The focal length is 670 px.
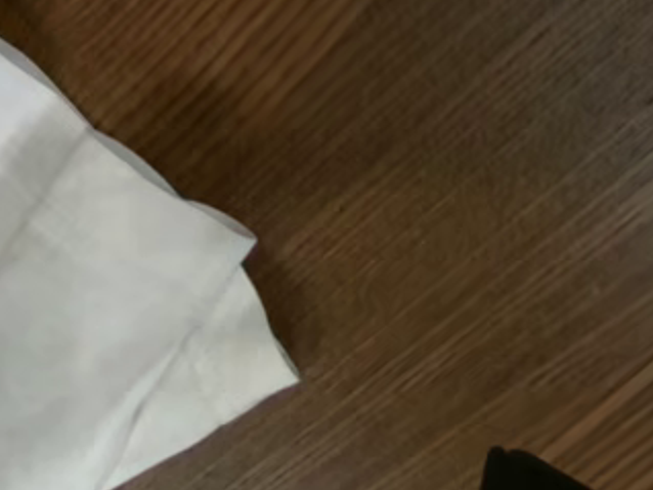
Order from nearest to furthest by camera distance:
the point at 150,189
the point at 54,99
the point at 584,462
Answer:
the point at 150,189 → the point at 54,99 → the point at 584,462

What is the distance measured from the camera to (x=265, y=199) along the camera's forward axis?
0.566 feet

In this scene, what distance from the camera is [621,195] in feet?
0.60

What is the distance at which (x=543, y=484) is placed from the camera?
8.5cm

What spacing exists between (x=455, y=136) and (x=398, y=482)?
0.321 feet

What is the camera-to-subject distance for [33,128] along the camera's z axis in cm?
15.9

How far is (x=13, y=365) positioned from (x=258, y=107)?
9.6 cm

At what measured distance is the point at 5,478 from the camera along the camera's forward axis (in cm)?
17.8

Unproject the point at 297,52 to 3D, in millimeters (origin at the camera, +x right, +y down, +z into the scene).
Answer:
(-7, -48, 165)

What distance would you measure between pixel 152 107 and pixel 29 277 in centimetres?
5.3

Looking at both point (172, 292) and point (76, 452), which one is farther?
point (76, 452)

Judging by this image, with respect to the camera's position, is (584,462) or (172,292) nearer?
(172,292)

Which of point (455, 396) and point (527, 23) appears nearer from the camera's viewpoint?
point (527, 23)

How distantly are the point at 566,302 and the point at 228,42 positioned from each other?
0.367 ft

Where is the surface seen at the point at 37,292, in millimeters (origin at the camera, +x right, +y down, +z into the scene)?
(-72, 12, 158)

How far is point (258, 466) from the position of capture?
0.621 ft

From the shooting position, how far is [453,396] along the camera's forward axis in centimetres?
19.1

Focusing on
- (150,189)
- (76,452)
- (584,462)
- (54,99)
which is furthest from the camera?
(584,462)

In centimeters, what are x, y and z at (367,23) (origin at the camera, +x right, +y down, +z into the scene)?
(1.0, -5.4, 16.6)

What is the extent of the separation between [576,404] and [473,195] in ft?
0.22

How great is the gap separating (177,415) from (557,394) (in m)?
0.10

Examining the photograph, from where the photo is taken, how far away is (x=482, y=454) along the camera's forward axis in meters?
0.20

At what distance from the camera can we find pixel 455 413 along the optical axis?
0.19 metres
